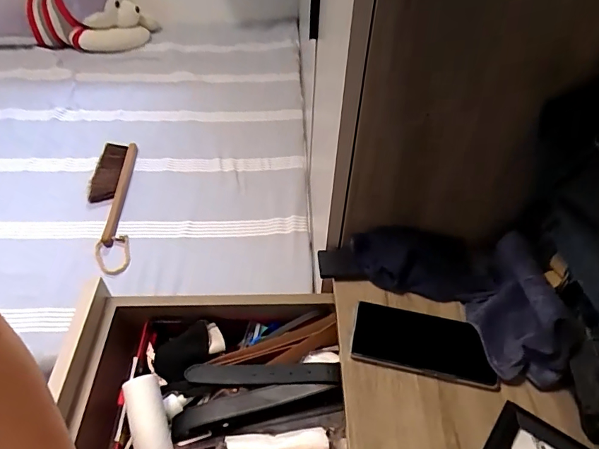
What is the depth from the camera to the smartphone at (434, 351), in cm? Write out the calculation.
Edge pixels: (351, 345), (497, 375)
Physical span across the line of sight ≈ 17.6 cm
Span in the image = √((497 − 351)² + (375 − 345)²) = 149 px
Focal length ≈ 430 px
Distance from the camera = focal length × physical span / span in the image = 430 × 17.6 / 149 = 50.8 cm
